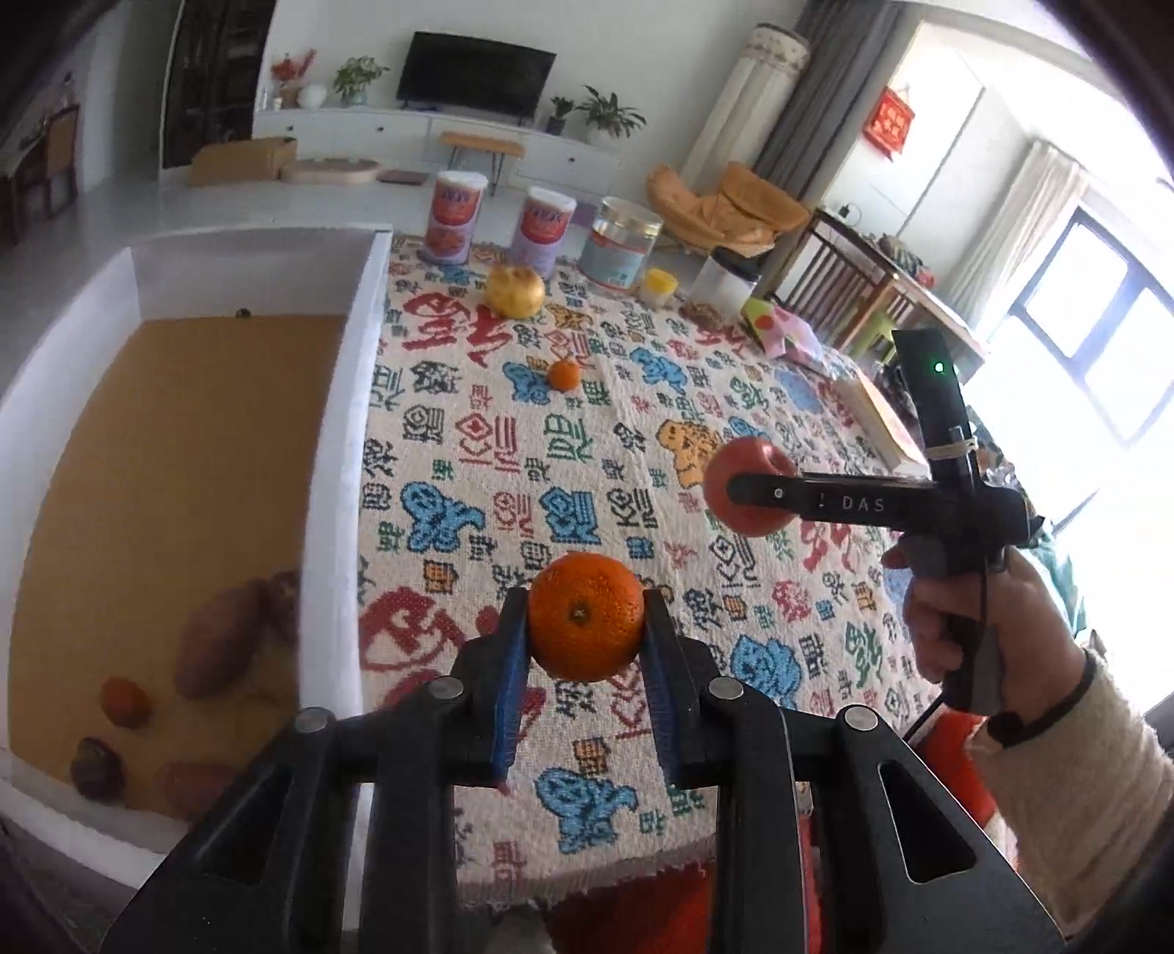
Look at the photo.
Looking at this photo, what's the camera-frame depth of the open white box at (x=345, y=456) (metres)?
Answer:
I'd estimate 0.197 metres.
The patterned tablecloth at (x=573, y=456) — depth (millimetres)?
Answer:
The depth is 379 millimetres.
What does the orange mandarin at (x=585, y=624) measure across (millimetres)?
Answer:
28 millimetres, roughly.
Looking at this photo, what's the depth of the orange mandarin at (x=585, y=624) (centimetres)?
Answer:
Its depth is about 10.2 centimetres.
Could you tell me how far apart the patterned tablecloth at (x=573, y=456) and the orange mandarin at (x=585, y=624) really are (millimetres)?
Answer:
283 millimetres
